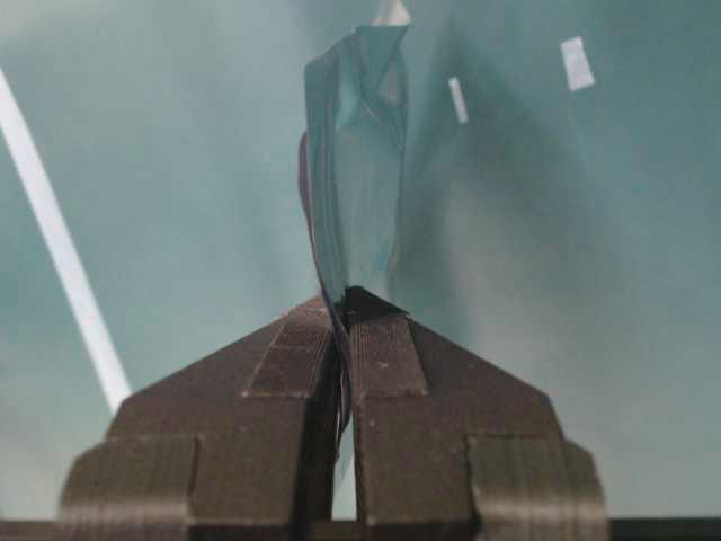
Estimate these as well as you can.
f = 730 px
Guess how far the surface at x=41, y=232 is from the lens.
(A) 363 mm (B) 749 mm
(A)

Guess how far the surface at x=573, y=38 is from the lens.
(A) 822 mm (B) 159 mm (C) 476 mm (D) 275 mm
(D)

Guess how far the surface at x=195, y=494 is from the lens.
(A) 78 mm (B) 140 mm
(A)

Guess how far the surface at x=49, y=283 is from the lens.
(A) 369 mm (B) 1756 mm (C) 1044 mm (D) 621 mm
(A)

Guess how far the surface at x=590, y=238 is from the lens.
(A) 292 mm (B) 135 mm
(A)

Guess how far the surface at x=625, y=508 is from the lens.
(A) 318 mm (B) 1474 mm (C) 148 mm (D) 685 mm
(A)

